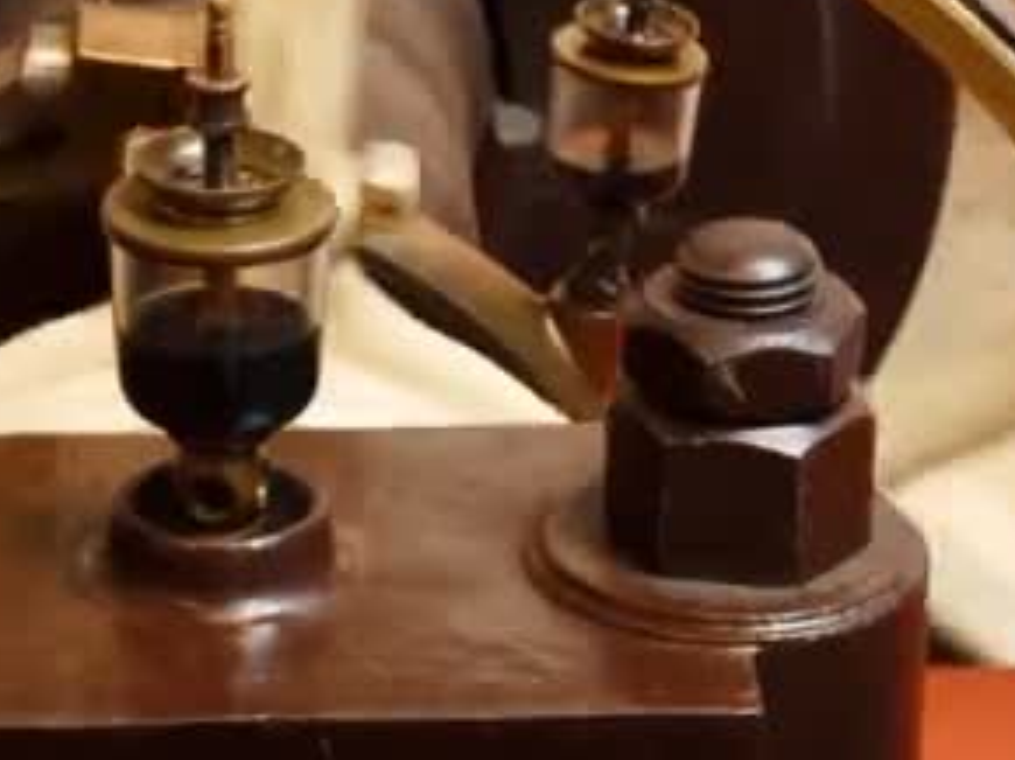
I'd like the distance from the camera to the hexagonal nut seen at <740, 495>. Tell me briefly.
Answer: It's roughly 99.5 cm from the lens.
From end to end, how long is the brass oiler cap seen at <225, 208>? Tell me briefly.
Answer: I make the brass oiler cap seen at <225, 208> about 4.8 cm.
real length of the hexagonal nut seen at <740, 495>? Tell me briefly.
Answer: Estimated 5.8 cm.
